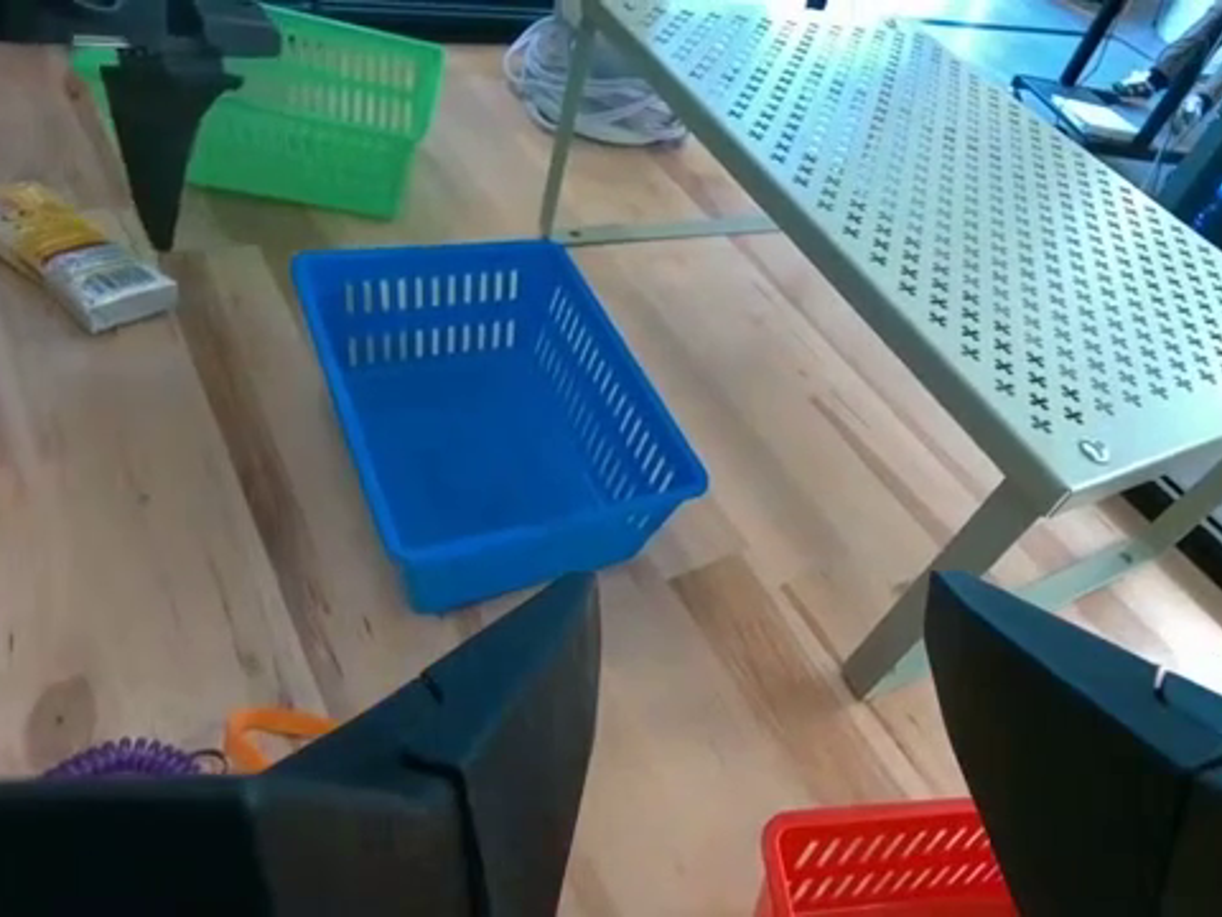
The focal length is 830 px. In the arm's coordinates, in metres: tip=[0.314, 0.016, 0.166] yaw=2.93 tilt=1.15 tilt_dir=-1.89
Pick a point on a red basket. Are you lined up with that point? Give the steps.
Red basket: pixel (884, 862)
Spot straight below the gripper: below the image
Error right in the image: about 0.081 m
Error up in the image: about 0.023 m
Image right, in the arm's axes = (cos(yaw), sin(yaw)) = (cos(2.93), sin(2.93)) = (-0.978, 0.210)
Image up, in the arm's axes = (-sin(yaw), cos(yaw)) = (-0.210, -0.978)
Move = error right * image right + error up * image up = 0.081 * (-0.978, 0.210) + 0.023 * (-0.210, -0.978) = (-0.084, -0.005) m
Target = tip + move = (0.314, 0.016) + (-0.084, -0.005) = (0.230, 0.011) m
Length of the move = sqrt((-0.084)^2 + (-0.005)^2) = 0.084 m
Lined up (within 0.02 m)? 0.084 >= 0.02, so no
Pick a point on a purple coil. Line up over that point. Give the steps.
Purple coil: pixel (133, 755)
Spot straight below the gripper: below the image
Error right in the image: about -0.137 m
Error up in the image: about 0.037 m
Image right, in the arm's axes = (cos(yaw), sin(yaw)) = (cos(2.93), sin(2.93)) = (-0.978, 0.210)
Image up, in the arm's axes = (-sin(yaw), cos(yaw)) = (-0.210, -0.978)
Move = error right * image right + error up * image up = -0.137 * (-0.978, 0.210) + 0.037 * (-0.210, -0.978) = (0.126, -0.065) m
Target = tip + move = (0.314, 0.016) + (0.126, -0.065) = (0.440, -0.049) m
Length of the move = sqrt(0.126^2 + (-0.065)^2) = 0.142 m
Lined up before the move (within 0.02 m)? 0.142 >= 0.02, so no
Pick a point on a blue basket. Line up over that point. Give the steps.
Blue basket: pixel (528, 467)
Spot straight below the gripper: below the image
Error right in the image: about -0.047 m
Error up in the image: about 0.179 m
Image right, in the arm's axes = (cos(yaw), sin(yaw)) = (cos(2.93), sin(2.93)) = (-0.978, 0.210)
Image up, in the arm's axes = (-sin(yaw), cos(yaw)) = (-0.210, -0.978)
Move = error right * image right + error up * image up = -0.047 * (-0.978, 0.210) + 0.179 * (-0.210, -0.978) = (0.008, -0.185) m
Target = tip + move = (0.314, 0.016) + (0.008, -0.185) = (0.322, -0.169) m
Length of the move = sqrt(0.008^2 + (-0.185)^2) = 0.185 m
Lined up before the move (within 0.02 m)? 0.185 >= 0.02, so no
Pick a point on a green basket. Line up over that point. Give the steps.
Green basket: pixel (309, 138)
Spot straight below the gripper: below the image
Error right in the image: about -0.182 m
Error up in the image: about 0.334 m
Image right, in the arm's axes = (cos(yaw), sin(yaw)) = (cos(2.93), sin(2.93)) = (-0.978, 0.210)
Image up, in the arm's axes = (-sin(yaw), cos(yaw)) = (-0.210, -0.978)
Move = error right * image right + error up * image up = -0.182 * (-0.978, 0.210) + 0.334 * (-0.210, -0.978) = (0.108, -0.365) m
Target = tip + move = (0.314, 0.016) + (0.108, -0.365) = (0.422, -0.349) m
Length of the move = sqrt(0.108^2 + (-0.365)^2) = 0.381 m
Lined up before the move (within 0.02 m)? 0.381 >= 0.02, so no
